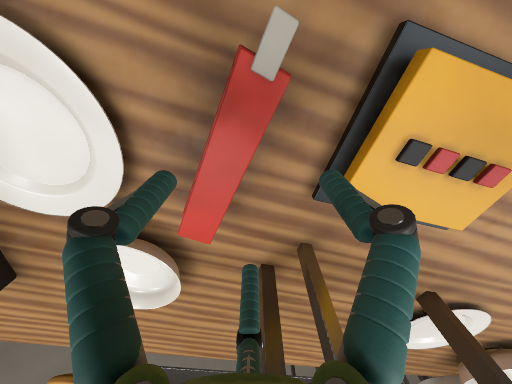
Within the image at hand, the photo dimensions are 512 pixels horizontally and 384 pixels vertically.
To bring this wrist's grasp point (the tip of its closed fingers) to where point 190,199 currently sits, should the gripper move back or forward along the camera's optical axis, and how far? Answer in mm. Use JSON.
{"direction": "forward", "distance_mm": 75}

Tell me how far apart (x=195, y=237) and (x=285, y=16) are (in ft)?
0.757

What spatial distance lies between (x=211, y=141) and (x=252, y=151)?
39mm

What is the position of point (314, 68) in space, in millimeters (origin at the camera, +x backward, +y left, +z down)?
(-212, -68, -143)

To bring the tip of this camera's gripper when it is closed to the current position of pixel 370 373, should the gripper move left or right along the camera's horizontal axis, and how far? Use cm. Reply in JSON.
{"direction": "right", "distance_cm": 3.1}

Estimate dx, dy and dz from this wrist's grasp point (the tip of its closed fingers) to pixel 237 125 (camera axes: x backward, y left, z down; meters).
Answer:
(-0.034, 0.012, -0.075)

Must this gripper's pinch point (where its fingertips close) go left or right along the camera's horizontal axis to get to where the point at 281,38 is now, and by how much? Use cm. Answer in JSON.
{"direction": "right", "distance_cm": 2.3}

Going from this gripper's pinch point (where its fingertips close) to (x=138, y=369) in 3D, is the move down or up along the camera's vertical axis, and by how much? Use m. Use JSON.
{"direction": "down", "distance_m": 0.026}

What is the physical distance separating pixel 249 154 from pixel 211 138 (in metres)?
0.038

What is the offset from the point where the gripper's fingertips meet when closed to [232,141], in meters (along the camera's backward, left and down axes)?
(-0.042, 0.017, -0.063)

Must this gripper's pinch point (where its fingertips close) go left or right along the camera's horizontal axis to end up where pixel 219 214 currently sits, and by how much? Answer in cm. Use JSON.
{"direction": "left", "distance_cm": 3.8}

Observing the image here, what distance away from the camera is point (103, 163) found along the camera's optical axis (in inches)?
10.00

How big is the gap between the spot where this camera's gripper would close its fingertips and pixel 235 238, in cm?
24.1

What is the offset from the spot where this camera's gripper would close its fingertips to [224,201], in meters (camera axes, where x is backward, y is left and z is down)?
(-0.077, 0.031, -0.006)

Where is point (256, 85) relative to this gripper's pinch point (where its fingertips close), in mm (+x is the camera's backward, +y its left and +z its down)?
(-18, -5, -102)

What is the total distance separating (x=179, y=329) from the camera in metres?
0.554

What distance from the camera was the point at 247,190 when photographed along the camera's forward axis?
29.8 centimetres

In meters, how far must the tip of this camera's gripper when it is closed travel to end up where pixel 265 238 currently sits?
0.240

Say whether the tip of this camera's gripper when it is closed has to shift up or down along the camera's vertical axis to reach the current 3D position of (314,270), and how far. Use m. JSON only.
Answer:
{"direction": "down", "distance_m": 0.117}

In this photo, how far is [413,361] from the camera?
0.723m
